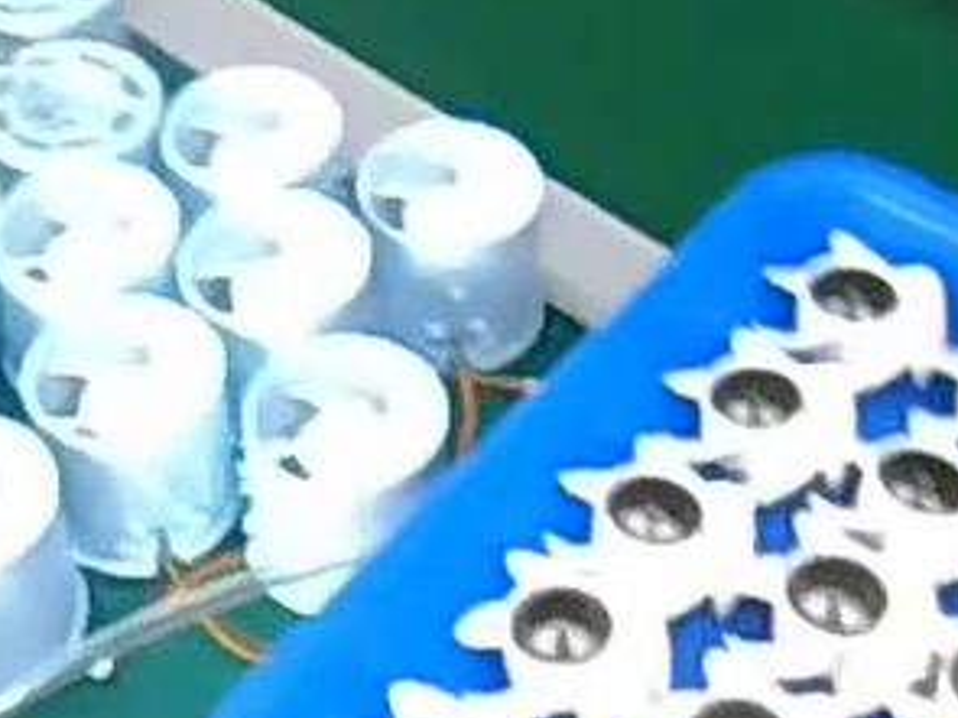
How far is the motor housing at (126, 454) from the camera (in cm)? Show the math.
Edge pixels: (126, 294), (126, 579)
Actual size ≈ 7.6 cm
Size in the image = 579 − 294 = 285 px
Focal length ≈ 2170 px
Distance from the camera = focal length × actual size / size in the image = 2170 × 7.6 / 285 = 57.9 cm
